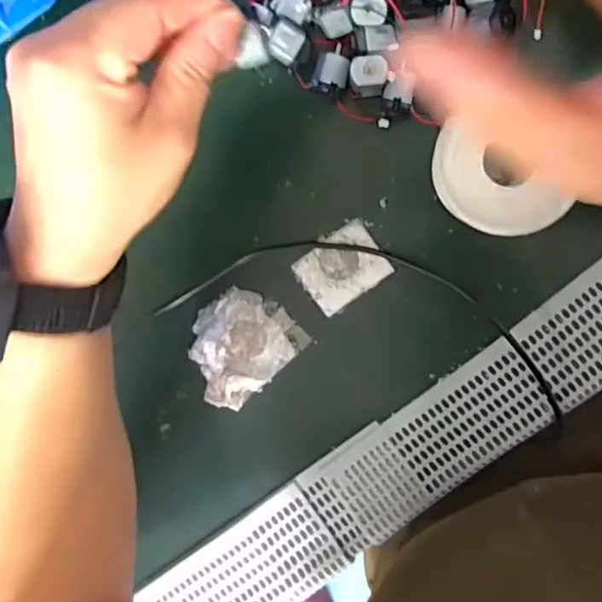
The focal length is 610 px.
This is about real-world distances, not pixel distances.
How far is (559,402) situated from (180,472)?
0.750ft

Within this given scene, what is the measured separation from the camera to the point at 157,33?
0.655ft

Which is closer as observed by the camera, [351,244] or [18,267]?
[18,267]

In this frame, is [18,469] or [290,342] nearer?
[18,469]

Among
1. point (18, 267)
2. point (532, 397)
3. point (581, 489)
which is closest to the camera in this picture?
point (18, 267)

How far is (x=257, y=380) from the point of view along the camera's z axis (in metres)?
0.358

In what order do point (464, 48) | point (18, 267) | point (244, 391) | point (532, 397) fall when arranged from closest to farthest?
point (464, 48)
point (18, 267)
point (532, 397)
point (244, 391)

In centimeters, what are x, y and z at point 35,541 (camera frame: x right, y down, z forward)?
(-10.7, 9.6, 27.9)

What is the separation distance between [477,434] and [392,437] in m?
0.046

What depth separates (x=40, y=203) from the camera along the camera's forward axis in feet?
0.722

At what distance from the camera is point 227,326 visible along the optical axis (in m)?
0.353

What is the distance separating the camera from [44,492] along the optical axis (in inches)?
10.73

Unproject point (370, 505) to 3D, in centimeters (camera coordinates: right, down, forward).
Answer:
(4.0, 10.9, 35.5)

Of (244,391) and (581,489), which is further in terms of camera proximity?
(244,391)

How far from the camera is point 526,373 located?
1.069 feet

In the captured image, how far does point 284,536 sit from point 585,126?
0.305 meters

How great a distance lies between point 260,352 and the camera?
35.2 centimetres

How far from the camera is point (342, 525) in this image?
1.182 ft

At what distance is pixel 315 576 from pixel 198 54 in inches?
11.37

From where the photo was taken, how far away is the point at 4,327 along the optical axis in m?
0.218

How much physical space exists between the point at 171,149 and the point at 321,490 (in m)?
0.223

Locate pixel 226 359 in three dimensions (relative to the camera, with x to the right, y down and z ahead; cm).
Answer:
(-4.1, 3.0, 35.8)

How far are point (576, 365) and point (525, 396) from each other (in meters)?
0.031
